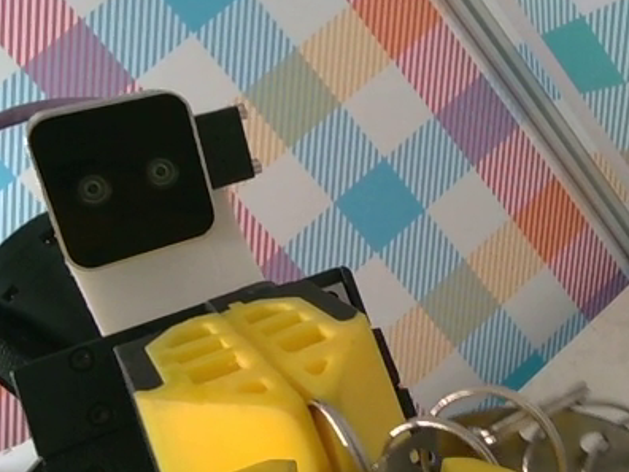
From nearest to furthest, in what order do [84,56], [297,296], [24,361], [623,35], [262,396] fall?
1. [262,396]
2. [297,296]
3. [24,361]
4. [623,35]
5. [84,56]

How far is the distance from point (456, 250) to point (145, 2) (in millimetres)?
491

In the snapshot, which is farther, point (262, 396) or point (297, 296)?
point (297, 296)

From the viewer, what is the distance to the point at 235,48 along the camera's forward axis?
765 millimetres

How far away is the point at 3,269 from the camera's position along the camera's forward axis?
0.232 m

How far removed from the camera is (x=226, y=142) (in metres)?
0.184

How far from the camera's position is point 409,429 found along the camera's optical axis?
0.393 feet

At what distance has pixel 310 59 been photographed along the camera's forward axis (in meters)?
0.780

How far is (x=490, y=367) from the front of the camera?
85.3 cm

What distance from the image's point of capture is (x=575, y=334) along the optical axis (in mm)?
874

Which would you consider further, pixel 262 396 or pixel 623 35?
pixel 623 35

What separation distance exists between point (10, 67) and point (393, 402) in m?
0.733

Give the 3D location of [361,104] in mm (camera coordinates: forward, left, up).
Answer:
(794, -60, 167)

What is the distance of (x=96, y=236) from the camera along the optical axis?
0.178 metres

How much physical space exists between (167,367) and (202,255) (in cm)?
5.5

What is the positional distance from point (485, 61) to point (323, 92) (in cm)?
22.0

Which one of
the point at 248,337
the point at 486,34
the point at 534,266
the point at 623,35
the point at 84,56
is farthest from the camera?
the point at 534,266

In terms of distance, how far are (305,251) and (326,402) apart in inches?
27.09

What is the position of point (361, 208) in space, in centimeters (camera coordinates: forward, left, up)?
(80.3, -6.1, 3.4)

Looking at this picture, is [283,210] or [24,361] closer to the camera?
[24,361]

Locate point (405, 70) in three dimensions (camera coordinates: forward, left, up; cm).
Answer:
(80.0, -11.8, 21.1)

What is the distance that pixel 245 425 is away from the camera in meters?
0.105

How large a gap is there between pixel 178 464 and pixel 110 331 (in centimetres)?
7.6
